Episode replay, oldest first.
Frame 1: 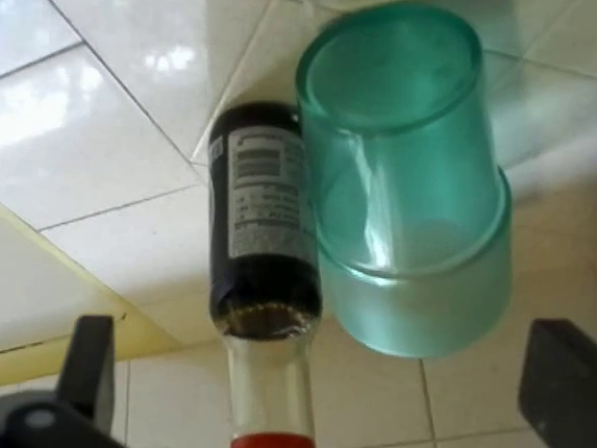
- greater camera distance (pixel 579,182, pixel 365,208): pixel 579,182
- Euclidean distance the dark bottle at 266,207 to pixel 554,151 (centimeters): 16
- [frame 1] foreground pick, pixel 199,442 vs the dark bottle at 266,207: dark bottle at 266,207
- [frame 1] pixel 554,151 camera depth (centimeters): 39
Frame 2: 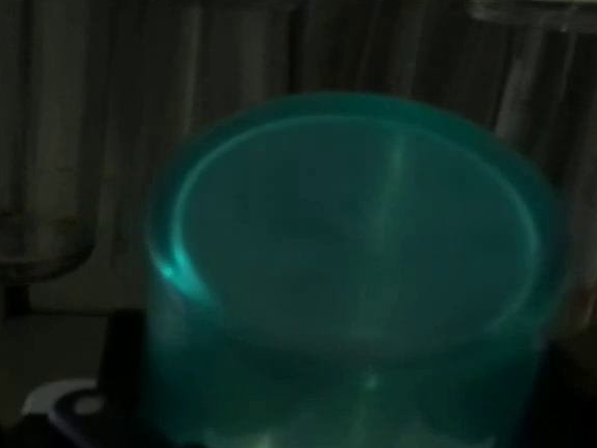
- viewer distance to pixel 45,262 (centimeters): 32
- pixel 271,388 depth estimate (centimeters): 13
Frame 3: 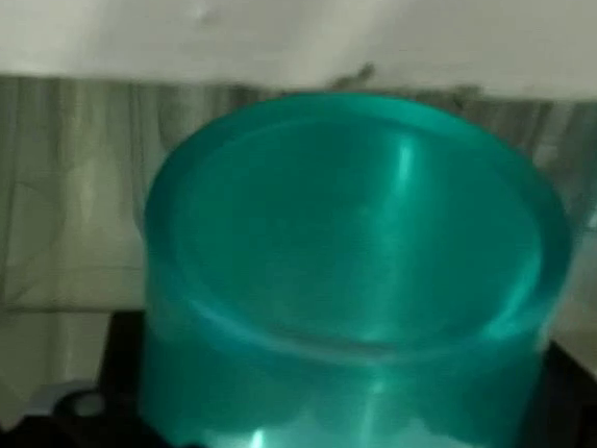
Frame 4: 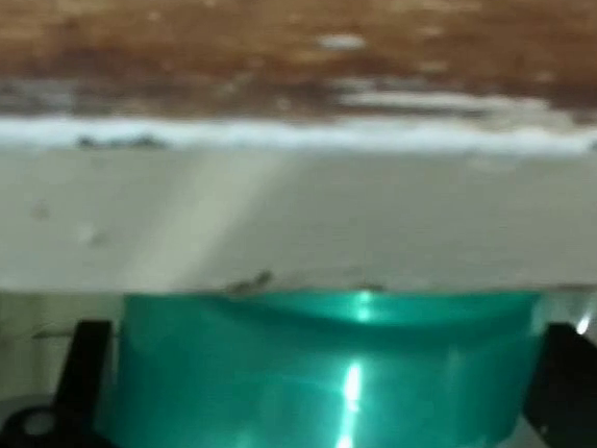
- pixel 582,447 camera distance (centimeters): 15
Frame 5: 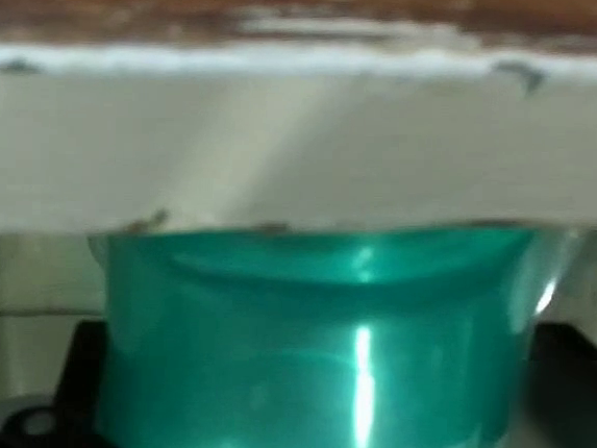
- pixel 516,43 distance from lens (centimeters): 9
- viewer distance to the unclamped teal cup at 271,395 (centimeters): 13
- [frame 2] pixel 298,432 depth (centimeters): 13
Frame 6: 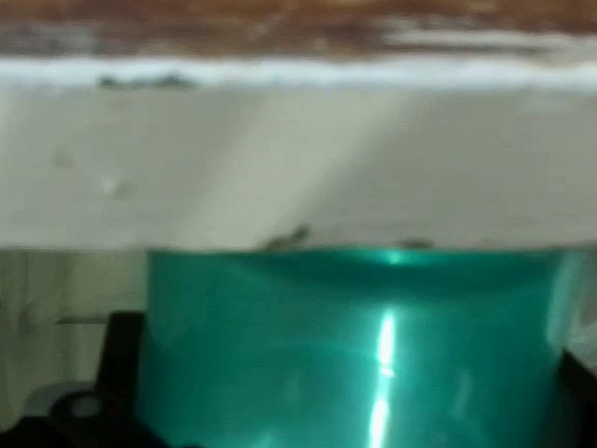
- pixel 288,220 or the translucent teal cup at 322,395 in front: pixel 288,220
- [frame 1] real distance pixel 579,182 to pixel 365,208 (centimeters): 16
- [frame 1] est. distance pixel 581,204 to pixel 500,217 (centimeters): 13
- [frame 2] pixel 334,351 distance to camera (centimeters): 12
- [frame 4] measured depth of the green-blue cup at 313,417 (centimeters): 13
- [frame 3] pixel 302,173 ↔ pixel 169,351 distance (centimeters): 4
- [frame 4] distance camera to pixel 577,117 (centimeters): 9
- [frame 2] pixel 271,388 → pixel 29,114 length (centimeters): 24
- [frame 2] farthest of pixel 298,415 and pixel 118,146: pixel 118,146
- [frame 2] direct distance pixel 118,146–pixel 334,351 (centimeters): 26
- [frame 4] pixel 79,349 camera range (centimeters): 14
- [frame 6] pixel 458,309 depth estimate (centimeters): 13
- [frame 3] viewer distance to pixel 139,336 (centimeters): 14
